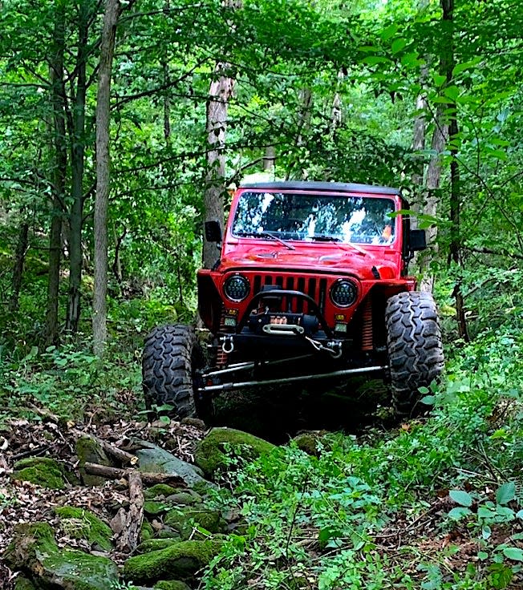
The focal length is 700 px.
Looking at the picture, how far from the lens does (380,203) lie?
22.6 feet

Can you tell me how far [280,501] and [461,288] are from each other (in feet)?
11.6

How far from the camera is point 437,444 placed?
3.71 m

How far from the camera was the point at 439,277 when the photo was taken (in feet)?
24.5

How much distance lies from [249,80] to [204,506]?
6623mm

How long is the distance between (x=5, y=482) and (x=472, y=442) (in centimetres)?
254

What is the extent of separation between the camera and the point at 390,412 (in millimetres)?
6199

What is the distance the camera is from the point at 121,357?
865 centimetres

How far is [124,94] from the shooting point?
10234mm

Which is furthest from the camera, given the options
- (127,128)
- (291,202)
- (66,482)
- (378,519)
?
(127,128)

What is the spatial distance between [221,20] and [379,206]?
3.32 meters

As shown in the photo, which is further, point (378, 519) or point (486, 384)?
point (486, 384)

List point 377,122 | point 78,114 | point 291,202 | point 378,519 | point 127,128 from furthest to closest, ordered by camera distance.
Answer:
1. point 377,122
2. point 127,128
3. point 78,114
4. point 291,202
5. point 378,519

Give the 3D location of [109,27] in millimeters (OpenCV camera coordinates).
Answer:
(-1638, -2882, 7504)

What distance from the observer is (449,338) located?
8.68 meters

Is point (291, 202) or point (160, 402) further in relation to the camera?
point (291, 202)

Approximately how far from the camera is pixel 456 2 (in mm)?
7602

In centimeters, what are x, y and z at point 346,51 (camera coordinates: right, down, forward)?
(98, -279, 798)

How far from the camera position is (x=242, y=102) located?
405 inches

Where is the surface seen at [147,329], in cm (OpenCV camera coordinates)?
(-180, 54, 1105)

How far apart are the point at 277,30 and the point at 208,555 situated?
633cm

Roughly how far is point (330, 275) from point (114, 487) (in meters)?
2.58
